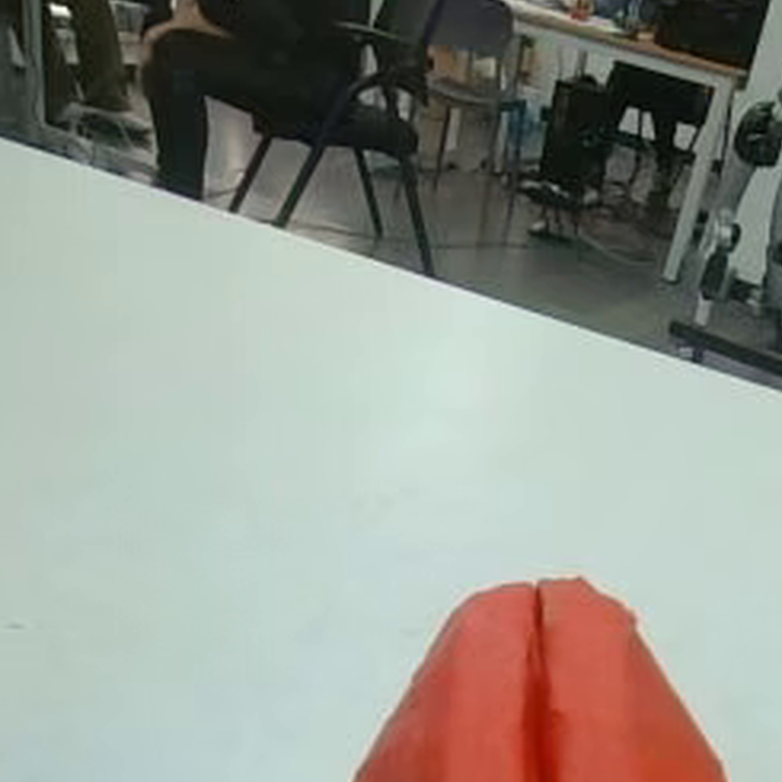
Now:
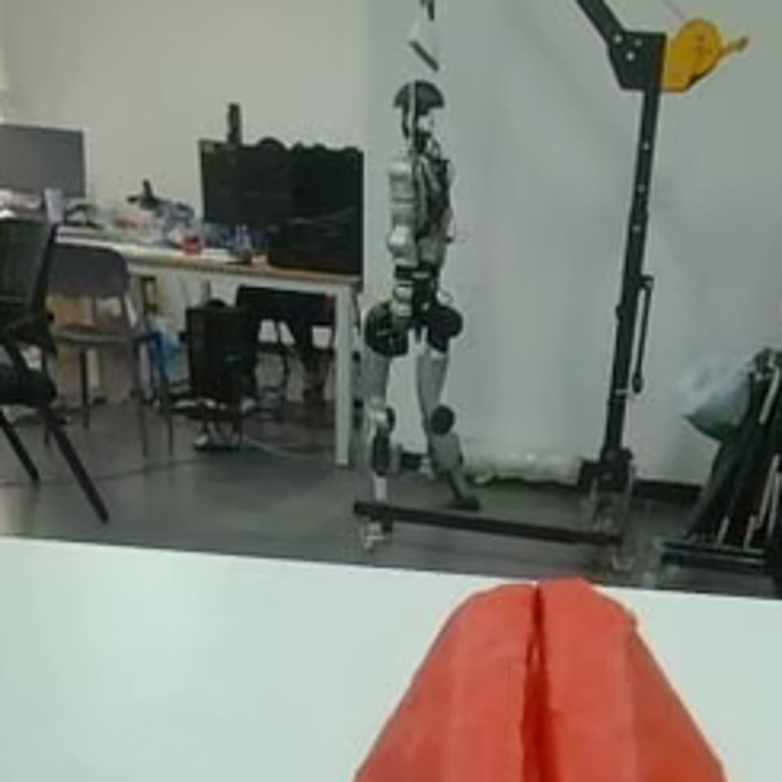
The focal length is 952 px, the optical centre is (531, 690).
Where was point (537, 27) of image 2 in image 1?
out of view
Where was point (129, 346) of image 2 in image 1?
[493, 111]
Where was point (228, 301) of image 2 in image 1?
[600, 78]
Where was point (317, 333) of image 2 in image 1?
[681, 131]
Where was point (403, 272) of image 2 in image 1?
out of view
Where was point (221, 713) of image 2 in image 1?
[544, 473]
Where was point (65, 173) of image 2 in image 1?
out of view
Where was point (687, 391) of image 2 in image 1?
out of view
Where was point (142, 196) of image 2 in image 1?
out of view
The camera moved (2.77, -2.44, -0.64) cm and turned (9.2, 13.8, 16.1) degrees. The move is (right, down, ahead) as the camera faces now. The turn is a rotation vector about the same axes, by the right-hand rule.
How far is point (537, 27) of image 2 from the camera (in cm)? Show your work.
Same point in image 1: out of view, so can't triangulate
Depth ≈ 301.0 cm
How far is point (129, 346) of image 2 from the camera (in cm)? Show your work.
Same point in image 1: (493, 111)
Lens distortion: small
Without the rotation = (493, 111) rotated by (-9.2, -13.8, -16.1) degrees = (133, 339)
Shift in y = 339 - 346 = -7 px, too small to triangulate
Depth ≈ 435.1 cm
